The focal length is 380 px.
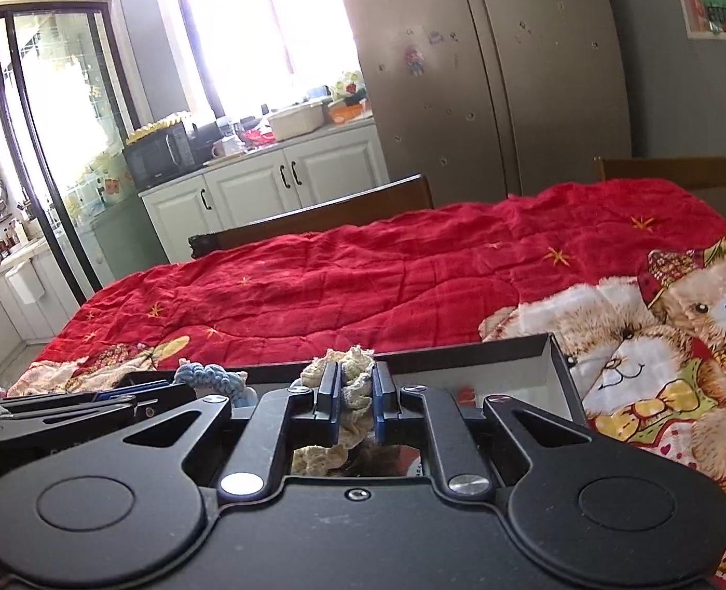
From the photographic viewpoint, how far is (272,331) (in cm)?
35.0

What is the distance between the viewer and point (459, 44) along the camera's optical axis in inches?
39.37

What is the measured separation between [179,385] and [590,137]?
1376mm

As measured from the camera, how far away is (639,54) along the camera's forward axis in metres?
0.861

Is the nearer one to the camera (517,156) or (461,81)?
(461,81)

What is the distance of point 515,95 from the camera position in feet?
3.476

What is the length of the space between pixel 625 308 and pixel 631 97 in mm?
1316

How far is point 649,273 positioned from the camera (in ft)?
0.855

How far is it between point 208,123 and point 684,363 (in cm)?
213.7

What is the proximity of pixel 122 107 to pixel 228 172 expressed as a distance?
967 mm

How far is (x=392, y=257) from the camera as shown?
413 mm

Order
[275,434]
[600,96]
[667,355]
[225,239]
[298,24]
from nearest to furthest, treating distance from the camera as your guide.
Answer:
[275,434] → [667,355] → [225,239] → [600,96] → [298,24]

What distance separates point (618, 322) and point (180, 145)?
194.5 cm

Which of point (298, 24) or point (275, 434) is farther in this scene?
point (298, 24)

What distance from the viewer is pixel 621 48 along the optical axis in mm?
937

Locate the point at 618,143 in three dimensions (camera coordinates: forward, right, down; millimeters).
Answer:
(1063, 903, -520)

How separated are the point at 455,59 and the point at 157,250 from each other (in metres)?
1.919

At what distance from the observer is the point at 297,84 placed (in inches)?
72.93

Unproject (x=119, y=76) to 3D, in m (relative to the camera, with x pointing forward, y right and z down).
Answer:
(1.721, -1.481, -1.306)

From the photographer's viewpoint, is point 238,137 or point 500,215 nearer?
point 500,215

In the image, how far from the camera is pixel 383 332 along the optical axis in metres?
0.306

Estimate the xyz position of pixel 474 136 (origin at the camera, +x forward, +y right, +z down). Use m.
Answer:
(1.155, 0.367, -0.513)

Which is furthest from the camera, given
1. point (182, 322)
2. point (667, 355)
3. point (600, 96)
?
point (600, 96)
